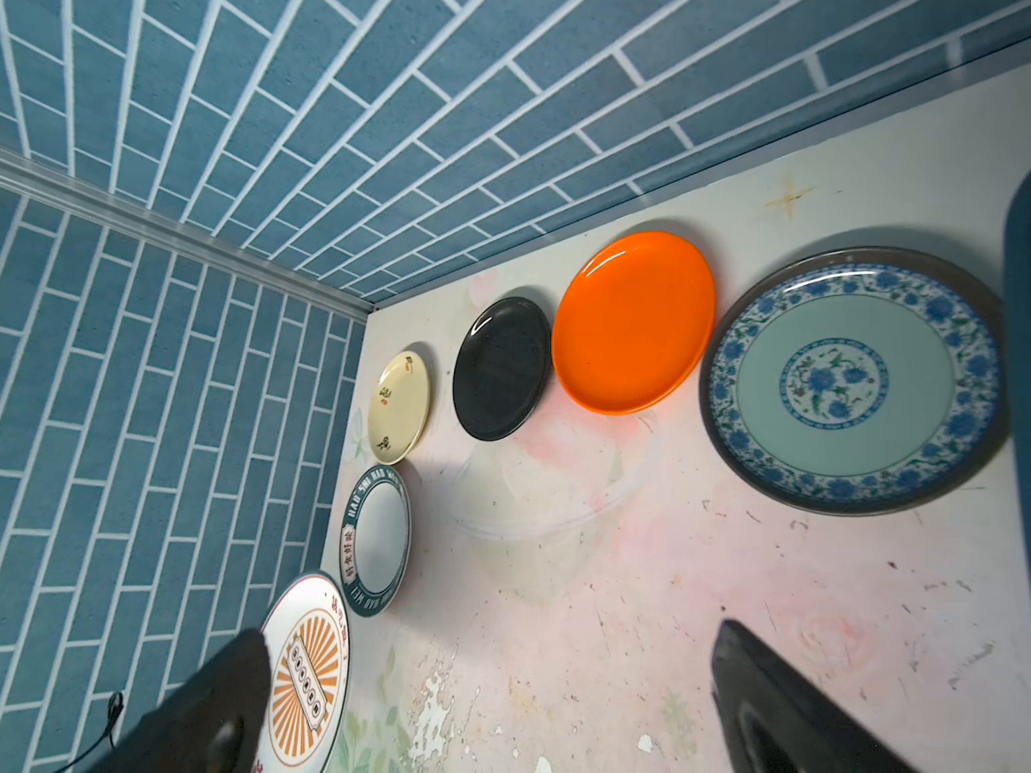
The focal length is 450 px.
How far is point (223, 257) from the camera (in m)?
0.706
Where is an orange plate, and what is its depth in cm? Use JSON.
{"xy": [635, 312], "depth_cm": 39.3}
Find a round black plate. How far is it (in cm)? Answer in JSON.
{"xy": [505, 354], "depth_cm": 49.9}
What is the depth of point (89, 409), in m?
0.604
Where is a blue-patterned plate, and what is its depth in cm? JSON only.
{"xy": [855, 376], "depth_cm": 27.2}
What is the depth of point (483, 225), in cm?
54.8
